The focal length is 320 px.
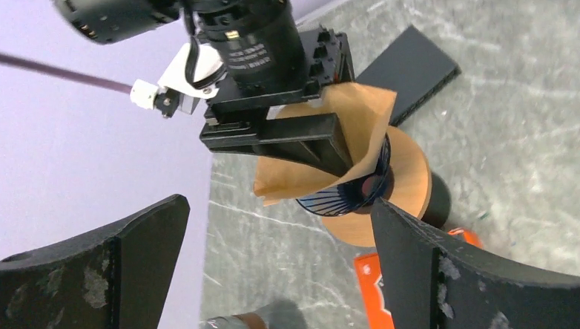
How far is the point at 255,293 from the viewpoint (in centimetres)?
55.8

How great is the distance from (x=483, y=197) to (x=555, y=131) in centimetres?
10.0

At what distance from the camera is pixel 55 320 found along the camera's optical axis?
0.220 feet

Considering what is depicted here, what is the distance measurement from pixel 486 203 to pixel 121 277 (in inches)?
15.24

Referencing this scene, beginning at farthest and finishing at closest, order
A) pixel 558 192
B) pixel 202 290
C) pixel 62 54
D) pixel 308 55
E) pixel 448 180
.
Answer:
pixel 202 290, pixel 62 54, pixel 448 180, pixel 558 192, pixel 308 55

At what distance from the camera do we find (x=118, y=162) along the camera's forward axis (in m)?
0.581

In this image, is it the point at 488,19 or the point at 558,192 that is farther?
the point at 488,19

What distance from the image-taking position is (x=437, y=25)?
17.83 inches

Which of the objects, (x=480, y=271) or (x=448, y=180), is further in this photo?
(x=448, y=180)

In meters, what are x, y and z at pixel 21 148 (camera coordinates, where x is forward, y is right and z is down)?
(0.480, -0.406, -0.025)

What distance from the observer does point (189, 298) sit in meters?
0.634

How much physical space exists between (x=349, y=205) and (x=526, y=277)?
0.241 meters

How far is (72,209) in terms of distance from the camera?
51.5 centimetres

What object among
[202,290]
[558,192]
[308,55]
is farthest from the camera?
[202,290]

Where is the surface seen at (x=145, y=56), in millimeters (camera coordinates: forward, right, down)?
(659, -300, -222)

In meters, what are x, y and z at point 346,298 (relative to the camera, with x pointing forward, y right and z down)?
(0.448, 0.080, 0.188)

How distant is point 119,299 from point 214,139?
0.500ft

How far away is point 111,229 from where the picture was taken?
0.098 meters

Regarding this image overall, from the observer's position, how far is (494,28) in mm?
402

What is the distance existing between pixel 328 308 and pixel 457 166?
0.867 feet

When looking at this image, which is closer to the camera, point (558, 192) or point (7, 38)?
point (558, 192)

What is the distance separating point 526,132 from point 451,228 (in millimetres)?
136

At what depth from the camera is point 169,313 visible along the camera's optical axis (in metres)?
0.598
